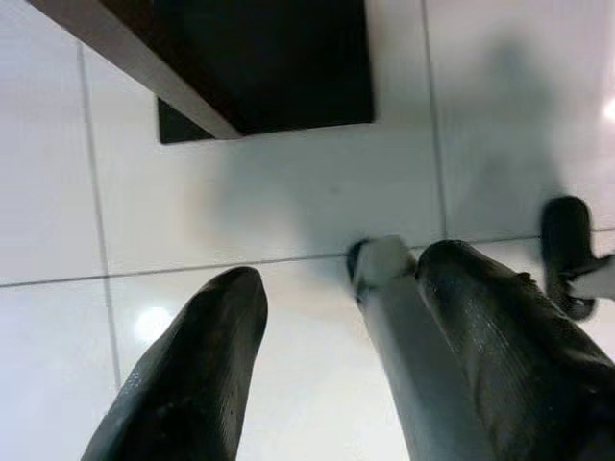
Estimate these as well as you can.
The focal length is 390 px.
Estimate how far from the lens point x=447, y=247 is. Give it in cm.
9.5 cm.
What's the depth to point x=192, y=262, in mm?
614 mm.
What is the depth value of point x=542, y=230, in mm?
602 mm.
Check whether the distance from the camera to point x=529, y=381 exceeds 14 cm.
No.
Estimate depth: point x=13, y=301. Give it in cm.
62.6 cm.
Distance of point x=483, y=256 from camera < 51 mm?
No.
